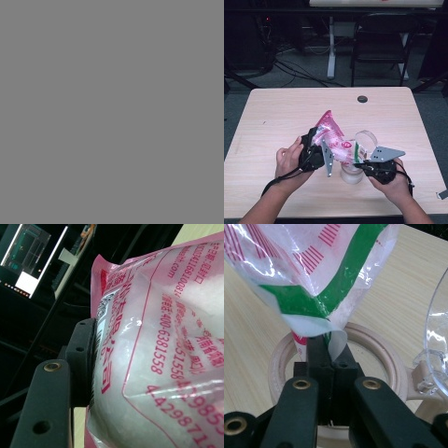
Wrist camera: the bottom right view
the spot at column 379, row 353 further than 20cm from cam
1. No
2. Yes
1. No

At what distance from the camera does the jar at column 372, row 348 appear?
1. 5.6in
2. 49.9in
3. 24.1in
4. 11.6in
1. 5.6in

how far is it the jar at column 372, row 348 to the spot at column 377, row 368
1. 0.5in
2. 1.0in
1. 0.5in

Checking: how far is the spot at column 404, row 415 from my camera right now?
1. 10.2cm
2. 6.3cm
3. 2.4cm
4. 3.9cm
2. 6.3cm

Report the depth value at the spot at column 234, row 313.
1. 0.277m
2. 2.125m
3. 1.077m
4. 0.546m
1. 0.277m

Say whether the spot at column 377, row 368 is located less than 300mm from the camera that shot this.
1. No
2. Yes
2. Yes

